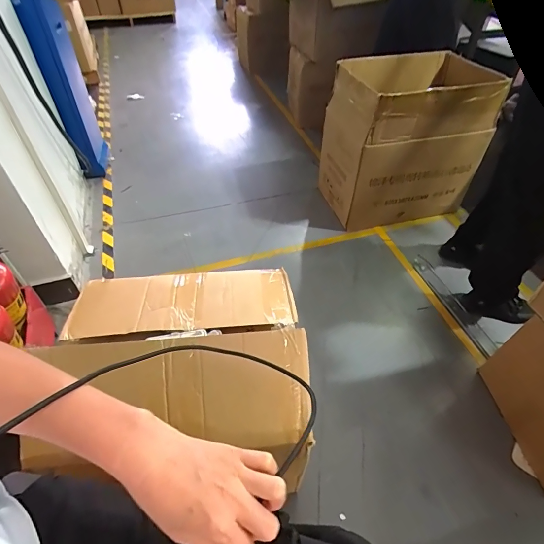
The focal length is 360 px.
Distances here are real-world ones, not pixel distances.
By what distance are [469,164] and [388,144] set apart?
0.435 meters

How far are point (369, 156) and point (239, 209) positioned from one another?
650mm

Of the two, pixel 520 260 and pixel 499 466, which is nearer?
pixel 499 466

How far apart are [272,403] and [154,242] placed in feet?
4.022

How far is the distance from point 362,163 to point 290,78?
4.170ft

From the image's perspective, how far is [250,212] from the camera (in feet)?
5.577

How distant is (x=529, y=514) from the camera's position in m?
0.905

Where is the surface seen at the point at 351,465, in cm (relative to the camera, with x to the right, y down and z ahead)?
(21.6, 52.6, 97.1)

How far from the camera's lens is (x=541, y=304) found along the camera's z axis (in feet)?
2.627

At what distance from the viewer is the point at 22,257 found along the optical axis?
118.0 centimetres

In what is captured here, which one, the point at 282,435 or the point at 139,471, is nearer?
the point at 139,471

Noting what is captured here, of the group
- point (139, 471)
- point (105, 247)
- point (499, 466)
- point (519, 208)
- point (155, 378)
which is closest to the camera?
point (139, 471)

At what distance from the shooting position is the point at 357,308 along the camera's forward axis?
1377 millimetres

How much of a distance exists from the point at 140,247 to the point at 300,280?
2.533ft

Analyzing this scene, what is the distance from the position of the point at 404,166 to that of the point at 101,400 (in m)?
1.426

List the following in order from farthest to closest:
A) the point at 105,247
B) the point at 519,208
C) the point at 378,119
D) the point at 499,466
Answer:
the point at 105,247 → the point at 378,119 → the point at 519,208 → the point at 499,466

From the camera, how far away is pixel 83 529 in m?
0.383

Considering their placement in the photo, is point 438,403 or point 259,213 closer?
point 438,403

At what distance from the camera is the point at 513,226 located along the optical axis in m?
1.135

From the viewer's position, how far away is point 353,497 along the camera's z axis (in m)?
0.911

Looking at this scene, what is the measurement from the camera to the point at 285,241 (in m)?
1.635

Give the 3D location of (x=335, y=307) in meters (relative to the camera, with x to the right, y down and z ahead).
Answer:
(0.246, 0.139, 1.389)

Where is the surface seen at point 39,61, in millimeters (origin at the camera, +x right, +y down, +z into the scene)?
(-753, -681, 1157)
